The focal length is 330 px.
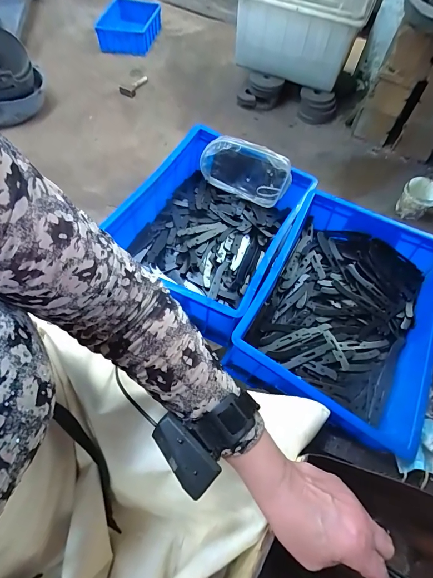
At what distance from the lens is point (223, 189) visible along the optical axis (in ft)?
2.526

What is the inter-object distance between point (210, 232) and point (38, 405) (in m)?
0.513

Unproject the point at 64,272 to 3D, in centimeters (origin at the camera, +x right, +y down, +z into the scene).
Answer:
(-10.9, -1.1, 23.7)

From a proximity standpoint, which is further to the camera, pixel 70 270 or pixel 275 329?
pixel 275 329

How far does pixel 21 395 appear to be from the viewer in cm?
21.9

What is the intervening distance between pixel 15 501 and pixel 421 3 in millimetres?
2171

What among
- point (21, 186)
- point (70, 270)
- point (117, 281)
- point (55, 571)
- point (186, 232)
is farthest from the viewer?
point (186, 232)

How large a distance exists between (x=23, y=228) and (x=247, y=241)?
0.537 m

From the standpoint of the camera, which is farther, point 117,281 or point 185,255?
point 185,255

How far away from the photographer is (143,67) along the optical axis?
203.6cm

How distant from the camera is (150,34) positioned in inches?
85.01

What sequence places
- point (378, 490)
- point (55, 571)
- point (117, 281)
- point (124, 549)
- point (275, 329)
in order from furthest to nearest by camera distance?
point (275, 329), point (378, 490), point (124, 549), point (55, 571), point (117, 281)

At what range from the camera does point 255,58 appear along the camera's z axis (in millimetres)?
2320

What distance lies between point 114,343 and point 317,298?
0.459 metres

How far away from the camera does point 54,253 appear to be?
22.8 cm

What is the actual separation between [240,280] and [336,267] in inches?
7.97

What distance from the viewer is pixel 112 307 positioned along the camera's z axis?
0.908ft

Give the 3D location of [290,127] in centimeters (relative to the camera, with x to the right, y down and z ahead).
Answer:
(44.2, -95.5, 196.7)

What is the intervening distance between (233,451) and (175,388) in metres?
0.077

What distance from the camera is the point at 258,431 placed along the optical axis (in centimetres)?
30.1

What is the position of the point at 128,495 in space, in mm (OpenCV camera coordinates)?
(-104, 243, 383)

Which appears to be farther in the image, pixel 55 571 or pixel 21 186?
pixel 55 571

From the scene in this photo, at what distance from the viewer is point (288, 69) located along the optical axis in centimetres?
227.0
